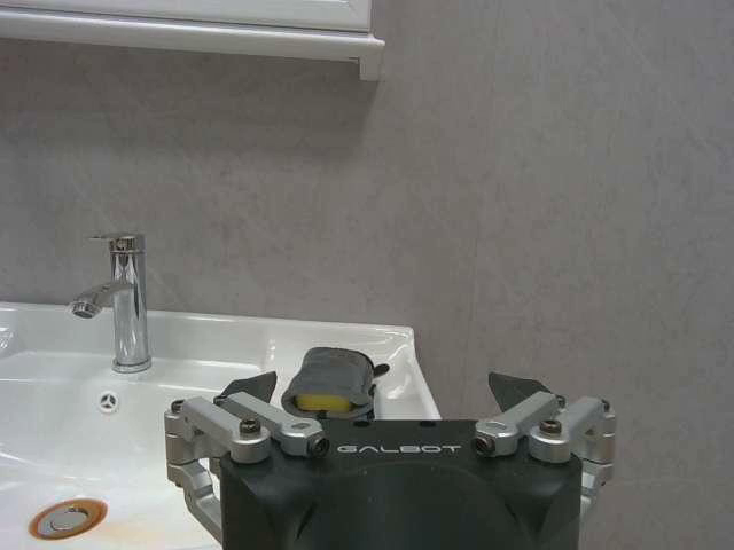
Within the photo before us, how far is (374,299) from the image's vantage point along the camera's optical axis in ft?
2.283

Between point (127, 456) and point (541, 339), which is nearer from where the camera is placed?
point (127, 456)

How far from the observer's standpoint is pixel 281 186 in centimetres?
67.2

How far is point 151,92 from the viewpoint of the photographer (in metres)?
0.654

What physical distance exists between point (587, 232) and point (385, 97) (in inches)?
14.45

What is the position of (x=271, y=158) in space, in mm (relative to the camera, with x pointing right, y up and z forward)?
(-135, 179, 666)

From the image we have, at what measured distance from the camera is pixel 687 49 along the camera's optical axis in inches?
25.36

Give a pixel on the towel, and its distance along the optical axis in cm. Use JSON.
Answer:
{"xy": [330, 374], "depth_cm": 53.0}

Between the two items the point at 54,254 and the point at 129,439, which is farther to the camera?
the point at 54,254

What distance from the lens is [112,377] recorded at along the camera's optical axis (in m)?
0.602

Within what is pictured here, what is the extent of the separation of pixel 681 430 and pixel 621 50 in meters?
0.602

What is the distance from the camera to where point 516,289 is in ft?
2.279

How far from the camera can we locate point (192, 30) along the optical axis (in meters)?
0.535

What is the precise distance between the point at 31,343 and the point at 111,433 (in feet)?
0.709

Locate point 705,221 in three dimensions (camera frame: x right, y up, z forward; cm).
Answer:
(52.6, 8.7, 67.6)

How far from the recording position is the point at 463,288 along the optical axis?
2.279ft

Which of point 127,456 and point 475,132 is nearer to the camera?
point 127,456

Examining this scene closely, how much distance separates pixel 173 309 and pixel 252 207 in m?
0.203
